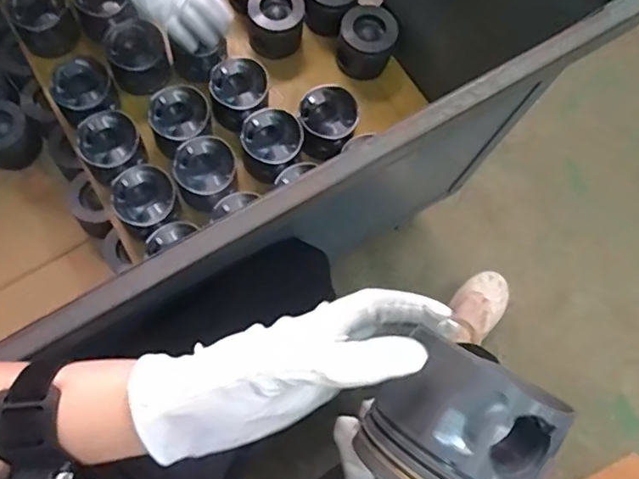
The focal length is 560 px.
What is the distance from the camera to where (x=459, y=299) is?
3.570 ft

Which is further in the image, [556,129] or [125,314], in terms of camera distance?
[556,129]

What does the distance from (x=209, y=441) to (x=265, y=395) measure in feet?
0.168

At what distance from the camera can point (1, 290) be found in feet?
2.838

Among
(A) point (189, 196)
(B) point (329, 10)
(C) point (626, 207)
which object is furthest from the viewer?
(C) point (626, 207)

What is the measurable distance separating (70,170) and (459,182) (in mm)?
620

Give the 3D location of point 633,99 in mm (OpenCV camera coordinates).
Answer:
(709, -318, 1315)

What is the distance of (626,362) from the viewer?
109.8 cm

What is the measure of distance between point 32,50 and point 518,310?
1021 millimetres

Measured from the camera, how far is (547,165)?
1282mm

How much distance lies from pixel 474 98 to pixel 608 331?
0.814 metres

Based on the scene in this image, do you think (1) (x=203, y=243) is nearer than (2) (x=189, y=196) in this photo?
Yes

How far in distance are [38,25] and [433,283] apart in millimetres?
865

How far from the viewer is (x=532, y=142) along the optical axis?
1.287 metres

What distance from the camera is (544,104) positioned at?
1.303 m

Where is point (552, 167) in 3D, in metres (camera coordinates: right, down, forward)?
(0.516, -0.160, 1.280)

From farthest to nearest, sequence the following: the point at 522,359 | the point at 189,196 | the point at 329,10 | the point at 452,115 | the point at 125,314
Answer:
the point at 522,359 → the point at 329,10 → the point at 189,196 → the point at 452,115 → the point at 125,314

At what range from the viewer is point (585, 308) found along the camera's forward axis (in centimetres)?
116.8

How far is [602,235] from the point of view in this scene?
4.110ft

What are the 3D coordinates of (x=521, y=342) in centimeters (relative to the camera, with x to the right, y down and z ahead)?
(39.0, 19.9, 111.9)

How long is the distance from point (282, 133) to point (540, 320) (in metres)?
0.655

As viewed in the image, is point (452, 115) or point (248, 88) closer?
point (452, 115)

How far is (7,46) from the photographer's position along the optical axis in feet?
3.080
